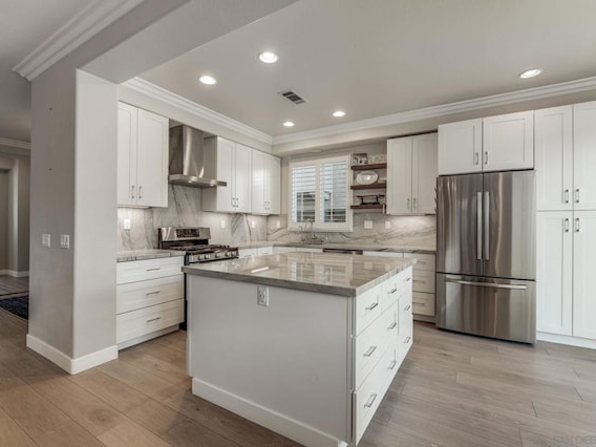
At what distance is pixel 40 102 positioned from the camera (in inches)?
112

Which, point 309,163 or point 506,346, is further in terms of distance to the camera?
point 309,163

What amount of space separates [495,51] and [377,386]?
277 centimetres

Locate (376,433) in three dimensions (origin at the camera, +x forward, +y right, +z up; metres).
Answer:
(1.77, 0.44, -1.19)

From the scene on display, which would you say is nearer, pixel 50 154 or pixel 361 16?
pixel 361 16

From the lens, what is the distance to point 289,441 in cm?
169

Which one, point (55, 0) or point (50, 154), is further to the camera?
point (50, 154)

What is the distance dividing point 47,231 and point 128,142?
43.8 inches

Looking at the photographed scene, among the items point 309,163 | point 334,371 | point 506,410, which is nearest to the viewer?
point 334,371

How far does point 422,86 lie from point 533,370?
280 centimetres

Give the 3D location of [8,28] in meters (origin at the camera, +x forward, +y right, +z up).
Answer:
(2.30, -2.14, 1.44)

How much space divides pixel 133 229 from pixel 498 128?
4.17m

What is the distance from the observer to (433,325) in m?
3.73

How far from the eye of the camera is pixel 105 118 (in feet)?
8.65

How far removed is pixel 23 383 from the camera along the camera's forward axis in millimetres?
2277

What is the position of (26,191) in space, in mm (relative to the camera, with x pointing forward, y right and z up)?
(6444, -5632, 664)

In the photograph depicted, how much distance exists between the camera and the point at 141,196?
3328 mm

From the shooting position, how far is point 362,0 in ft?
6.59

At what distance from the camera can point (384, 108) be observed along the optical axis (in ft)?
12.8

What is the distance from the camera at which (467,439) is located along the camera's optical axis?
173cm

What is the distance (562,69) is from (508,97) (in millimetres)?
558

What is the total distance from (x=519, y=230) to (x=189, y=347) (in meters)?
3.24

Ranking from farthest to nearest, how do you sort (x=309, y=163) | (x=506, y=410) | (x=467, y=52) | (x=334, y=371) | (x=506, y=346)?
1. (x=309, y=163)
2. (x=506, y=346)
3. (x=467, y=52)
4. (x=506, y=410)
5. (x=334, y=371)
